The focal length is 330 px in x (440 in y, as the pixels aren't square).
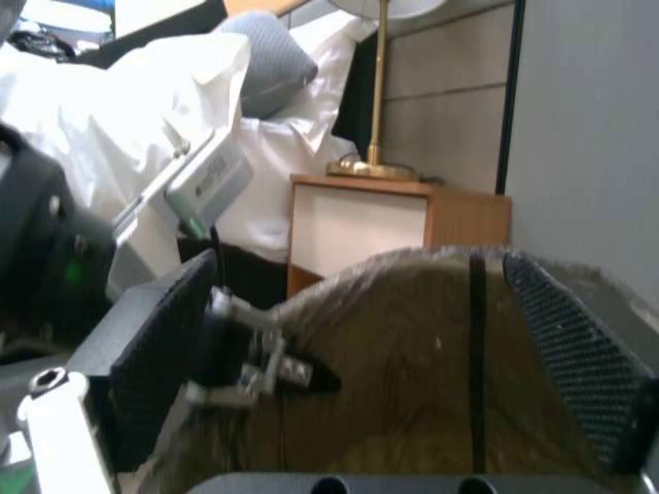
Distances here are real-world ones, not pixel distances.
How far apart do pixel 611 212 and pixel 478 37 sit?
1.248ft

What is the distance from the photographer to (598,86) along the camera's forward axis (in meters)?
0.580

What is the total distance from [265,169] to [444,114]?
447 mm

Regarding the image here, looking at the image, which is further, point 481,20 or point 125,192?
point 481,20

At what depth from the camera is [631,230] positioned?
557mm

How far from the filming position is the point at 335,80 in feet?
2.915

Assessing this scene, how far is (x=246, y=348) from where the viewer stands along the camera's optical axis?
190mm

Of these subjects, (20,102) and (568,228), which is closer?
(20,102)

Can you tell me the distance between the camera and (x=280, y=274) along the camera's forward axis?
807 millimetres

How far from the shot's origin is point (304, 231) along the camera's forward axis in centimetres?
72.1

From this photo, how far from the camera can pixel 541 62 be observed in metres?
0.646

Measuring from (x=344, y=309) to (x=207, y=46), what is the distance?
1.659 ft

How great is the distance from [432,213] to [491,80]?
0.378m

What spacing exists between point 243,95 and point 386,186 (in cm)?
40.6

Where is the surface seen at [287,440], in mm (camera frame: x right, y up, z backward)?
(-28, -97, -220)

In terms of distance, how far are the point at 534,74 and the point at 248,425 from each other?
2.395 feet

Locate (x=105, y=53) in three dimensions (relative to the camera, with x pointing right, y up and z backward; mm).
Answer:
(-422, 272, -626)

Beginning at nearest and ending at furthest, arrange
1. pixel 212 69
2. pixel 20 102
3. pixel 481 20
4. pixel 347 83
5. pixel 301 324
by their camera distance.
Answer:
1. pixel 301 324
2. pixel 20 102
3. pixel 212 69
4. pixel 481 20
5. pixel 347 83

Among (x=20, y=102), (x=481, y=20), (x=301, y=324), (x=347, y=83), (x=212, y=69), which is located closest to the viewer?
(x=301, y=324)

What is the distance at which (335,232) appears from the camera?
0.640 meters

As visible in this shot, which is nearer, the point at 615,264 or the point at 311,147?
the point at 615,264

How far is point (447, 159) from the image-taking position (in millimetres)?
816

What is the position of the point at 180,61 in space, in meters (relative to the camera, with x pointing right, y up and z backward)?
(-0.240, 0.223, -0.535)
